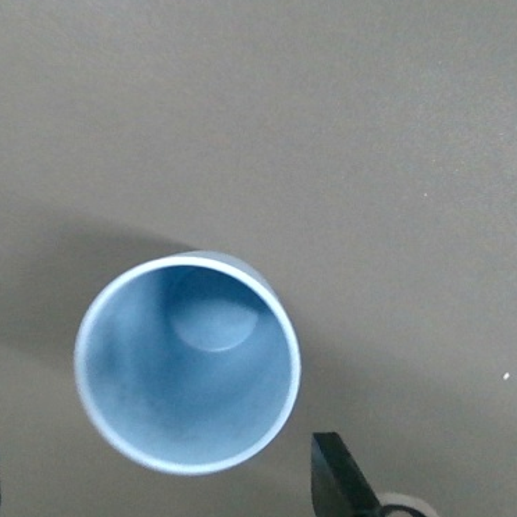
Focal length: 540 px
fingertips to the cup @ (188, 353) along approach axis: 4.8 in
